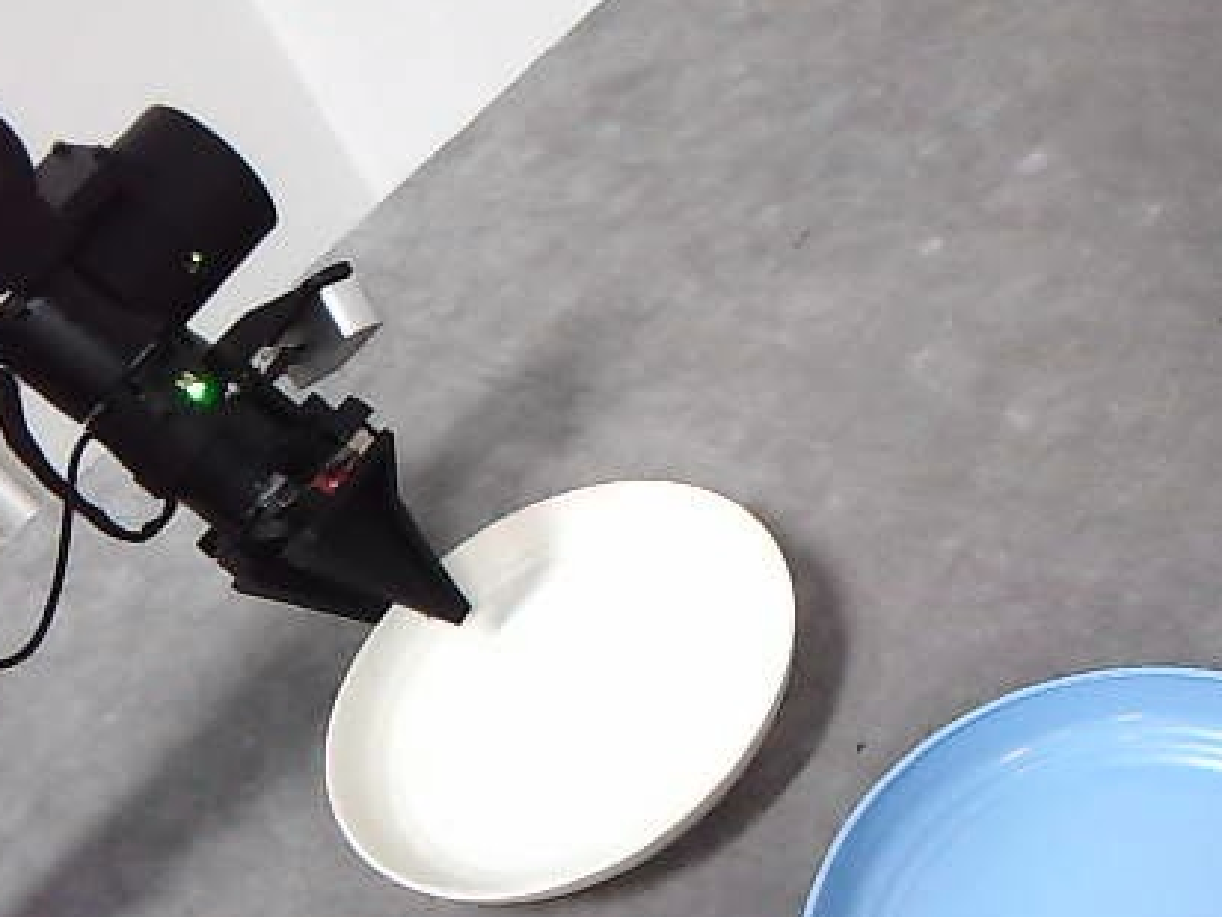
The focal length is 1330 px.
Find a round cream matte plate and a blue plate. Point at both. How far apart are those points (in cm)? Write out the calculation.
Round cream matte plate: at (526, 749), depth ≈ 53.1 cm
Blue plate: at (1027, 906), depth ≈ 41.0 cm
Offset in the image plane ≈ 17.7 cm
Depth offset = 53.1 - 41.0 = 12.1 cm
Total distance = sqrt(offset in the image plane^2 + depth offset^2) = sqrt(17.7^2 + 12.1^2) = 21.4 cm
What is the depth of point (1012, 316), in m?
0.592
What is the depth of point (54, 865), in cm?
59.1
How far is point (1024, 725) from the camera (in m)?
0.437
